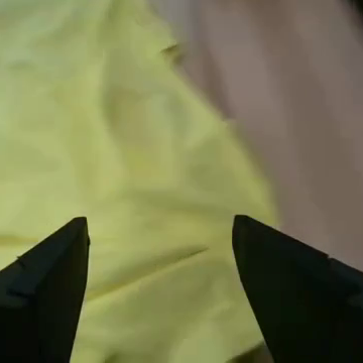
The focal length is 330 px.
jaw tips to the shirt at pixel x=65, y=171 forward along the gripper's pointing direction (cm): 20.5
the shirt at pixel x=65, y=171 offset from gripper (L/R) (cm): left: 7.7
